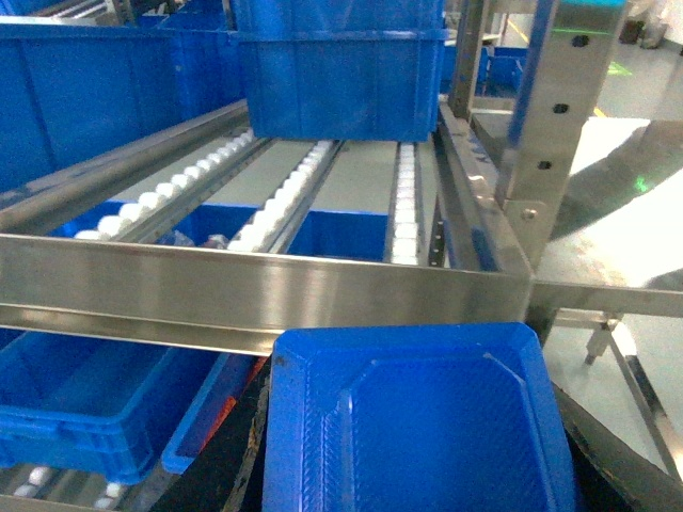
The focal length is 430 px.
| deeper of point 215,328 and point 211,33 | point 211,33 |
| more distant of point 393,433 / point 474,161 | point 474,161 |
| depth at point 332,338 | 7.0 centimeters |
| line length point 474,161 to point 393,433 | 54.5 centimeters |
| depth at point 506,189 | 40.1 centimeters |
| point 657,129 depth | 92.0 centimeters |
